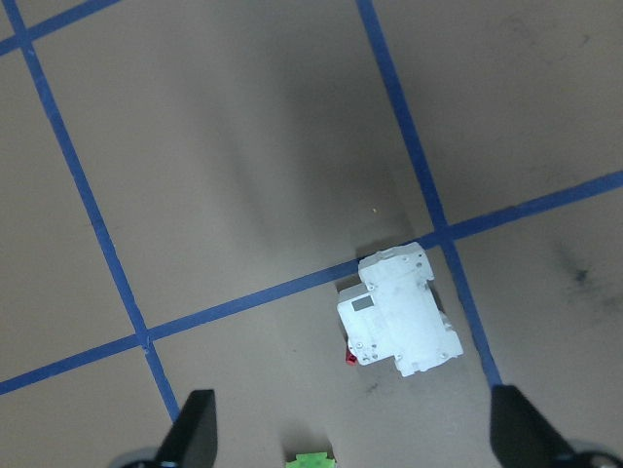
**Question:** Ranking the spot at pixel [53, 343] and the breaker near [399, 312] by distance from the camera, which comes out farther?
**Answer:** the spot at pixel [53, 343]

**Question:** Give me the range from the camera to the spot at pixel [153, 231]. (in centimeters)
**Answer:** 33.6 cm

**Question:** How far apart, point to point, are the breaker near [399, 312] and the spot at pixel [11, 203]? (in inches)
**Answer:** 11.9 in

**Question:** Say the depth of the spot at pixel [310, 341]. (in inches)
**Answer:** 13.2 in

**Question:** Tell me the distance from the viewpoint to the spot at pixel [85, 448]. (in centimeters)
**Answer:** 36.1 cm

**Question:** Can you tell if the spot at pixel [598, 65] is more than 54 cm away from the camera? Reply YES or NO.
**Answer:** NO

